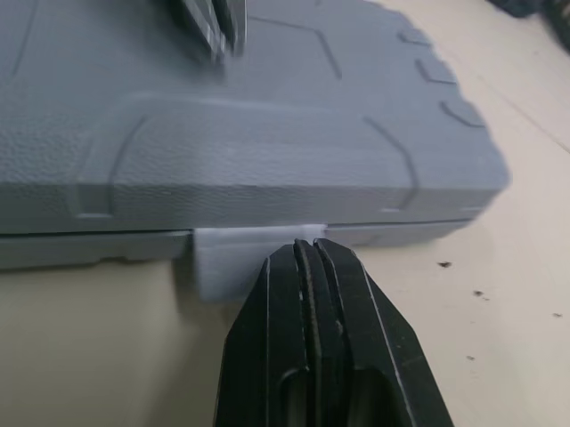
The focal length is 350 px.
* **3D distance between the latch at (223,258) and the spot at (207,37) (cm):** 6.1
* **distance from camera to the latch at (223,258) (cm):** 9.1
* **the spot at (424,167) depth (from camera) (cm):** 10.6
* **the spot at (255,104) range from camera (cm):** 9.5
* **spatial distance the spot at (140,311) to the spot at (255,104) (cm):** 6.5
* **far object the spot at (407,95) vs the spot at (207,37):** spot at (407,95)
* **closer to viewer the spot at (482,330) vs the spot at (127,224):** spot at (127,224)
* **the spot at (424,167) to the spot at (407,95) dist (cm):** 3.5
